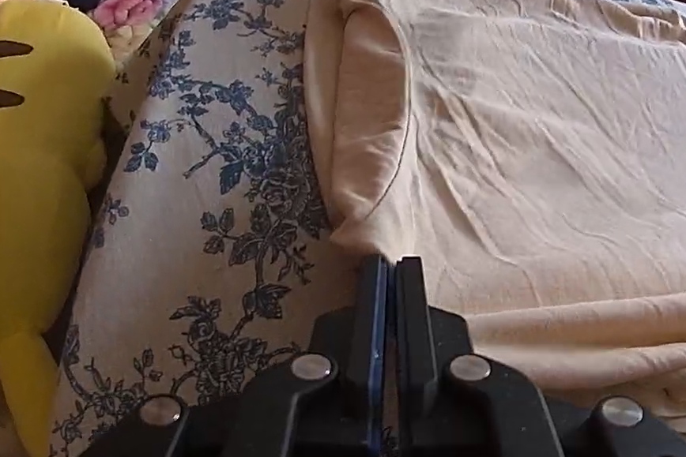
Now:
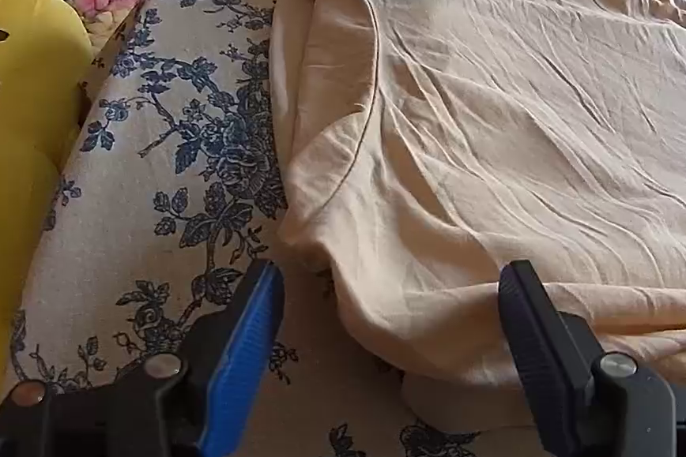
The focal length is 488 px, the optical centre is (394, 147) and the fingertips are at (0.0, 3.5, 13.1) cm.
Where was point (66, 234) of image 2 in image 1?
[117, 251]
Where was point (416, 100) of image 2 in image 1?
[447, 123]
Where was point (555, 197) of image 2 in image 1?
[575, 215]
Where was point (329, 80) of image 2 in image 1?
[364, 105]
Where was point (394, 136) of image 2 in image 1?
[428, 156]
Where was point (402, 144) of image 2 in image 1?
[435, 165]
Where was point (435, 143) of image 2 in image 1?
[466, 163]
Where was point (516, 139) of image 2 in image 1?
[538, 161]
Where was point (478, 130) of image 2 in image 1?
[504, 152]
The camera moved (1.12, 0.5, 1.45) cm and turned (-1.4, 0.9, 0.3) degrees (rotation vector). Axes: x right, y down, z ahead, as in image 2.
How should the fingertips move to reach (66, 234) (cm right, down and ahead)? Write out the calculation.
Match in image 1: (117, 251)
Lens distortion: too large to triangulate
Depth by eye ≈ 14.8 cm
Right of the camera ≈ -12.1 cm
Down from the camera ≈ 3.2 cm
From the fingertips = (right, down, depth) - fingertips = (-12.1, 3.2, 14.8) - (0.0, 3.5, 13.1) = (-12.1, -0.3, 1.7) cm
Between the fingers? no
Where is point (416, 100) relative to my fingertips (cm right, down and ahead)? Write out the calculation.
Match in image 1: (447, 123)
Lens distortion: small
Corrected for the turn = (447, 123) rotated by (1.4, -0.9, -0.3) degrees = (439, 111)
Parallax in x = 439 - 416 = 23 px
Pixels from centre = 439 - 394 = 45 px
Depth = (focal length * move right - pixels from centre * move ahead) / parallax = (488 * 1.12 - 45 * 1.45) / 23 = (546.56 - 65.25) / 23 = 481.31 / 23 = 20.9 cm
Right of the camera = (x - centre x) * depth / focal length = (416 - 394) * 20.9 / 488 = 0.9 cm
Down from the camera = (y - centre y) * depth / focal length = (100 - 147) * 20.9 / 488 = -2.0 cm
From the fingertips = (right, down, depth) - fingertips = (0.9, -2.0, 20.9) - (0.0, 3.5, 13.1) = (0.9, -5.5, 7.8) cm
Between the fingers? no
